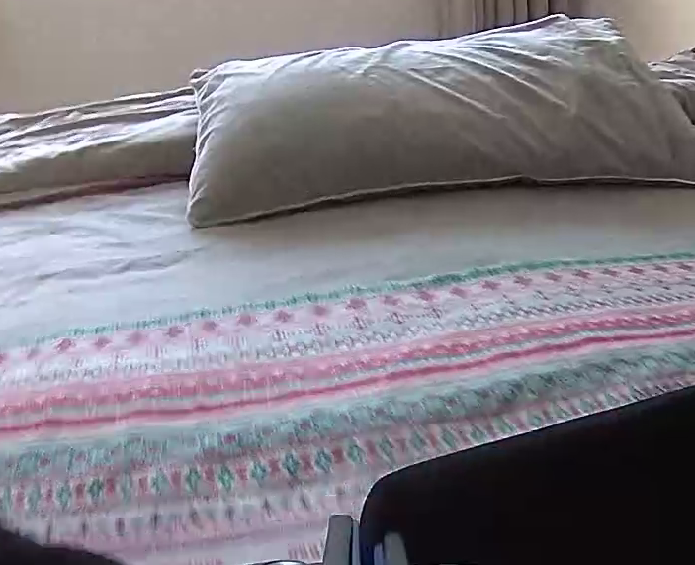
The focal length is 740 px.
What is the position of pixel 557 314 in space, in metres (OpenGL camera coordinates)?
(0.146, -0.020, -0.505)

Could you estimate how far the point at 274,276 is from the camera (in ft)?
1.946

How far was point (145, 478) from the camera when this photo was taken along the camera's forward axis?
34.9 cm

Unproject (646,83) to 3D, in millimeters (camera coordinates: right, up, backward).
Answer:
(375, 261, -869)

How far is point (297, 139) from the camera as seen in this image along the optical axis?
77.1cm

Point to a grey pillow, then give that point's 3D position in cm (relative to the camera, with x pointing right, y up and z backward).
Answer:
(442,124), at (10.3, 17.5, -79.8)

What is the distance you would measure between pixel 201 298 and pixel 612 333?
0.995 feet

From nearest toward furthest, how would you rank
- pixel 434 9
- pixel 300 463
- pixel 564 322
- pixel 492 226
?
pixel 300 463 → pixel 564 322 → pixel 492 226 → pixel 434 9

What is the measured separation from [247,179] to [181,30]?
5.568ft

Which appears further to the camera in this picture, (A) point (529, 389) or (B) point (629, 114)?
(B) point (629, 114)

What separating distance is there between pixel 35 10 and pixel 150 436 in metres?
2.161

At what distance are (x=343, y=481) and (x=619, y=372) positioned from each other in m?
0.189

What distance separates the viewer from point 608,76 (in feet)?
2.807

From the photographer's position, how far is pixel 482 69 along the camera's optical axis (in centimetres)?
84.0

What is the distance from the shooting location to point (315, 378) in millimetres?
436

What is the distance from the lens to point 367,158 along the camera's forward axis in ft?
2.563

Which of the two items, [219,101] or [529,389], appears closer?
[529,389]

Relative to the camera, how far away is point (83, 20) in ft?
7.089
